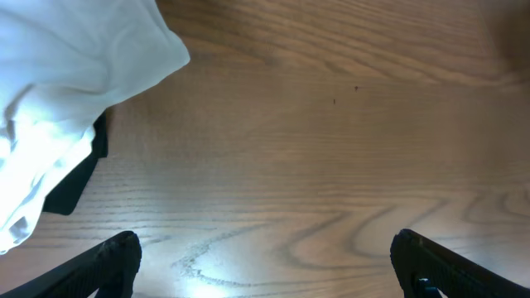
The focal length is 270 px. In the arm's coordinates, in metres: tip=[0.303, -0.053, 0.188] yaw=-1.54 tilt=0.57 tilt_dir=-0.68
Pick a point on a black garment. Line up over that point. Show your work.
Black garment: pixel (77, 177)
Spot straight below the gripper: (192, 174)
Offset right in the image ≈ -0.094 m
Offset up in the image ≈ 0.006 m
Image right, in the arm's axes = (cos(yaw), sin(yaw)) = (cos(-1.54), sin(-1.54)) = (0.031, -1.000)
Image up, in the arm's axes = (-sin(yaw), cos(yaw)) = (1.000, 0.031)
Move = offset right × image right + offset up × image up = -0.094 × (0.031, -1.000) + 0.006 × (1.000, 0.031) = (0.003, 0.094) m
Goal = tip + move = (0.303, -0.053) + (0.003, 0.094) = (0.306, 0.041) m
Length of the move = √(0.003² + 0.094²) = 0.094 m
Already lined up (within 0.02 m)? 0.094 ≥ 0.02, so no
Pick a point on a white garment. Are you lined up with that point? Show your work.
White garment: pixel (67, 83)
Spot straight below the gripper: (192, 174)
Offset right in the image ≈ -0.073 m
Offset up in the image ≈ 0.061 m
Image right, in the arm's axes = (cos(yaw), sin(yaw)) = (cos(-1.54), sin(-1.54)) = (0.031, -1.000)
Image up, in the arm's axes = (-sin(yaw), cos(yaw)) = (1.000, 0.031)
Move = offset right × image right + offset up × image up = -0.073 × (0.031, -1.000) + 0.061 × (1.000, 0.031) = (0.059, 0.075) m
Goal = tip + move = (0.303, -0.053) + (0.059, 0.075) = (0.362, 0.022) m
Length of the move = √(0.059² + 0.075²) = 0.095 m
Lined up (within 0.02 m)? 0.095 ≥ 0.02, so no
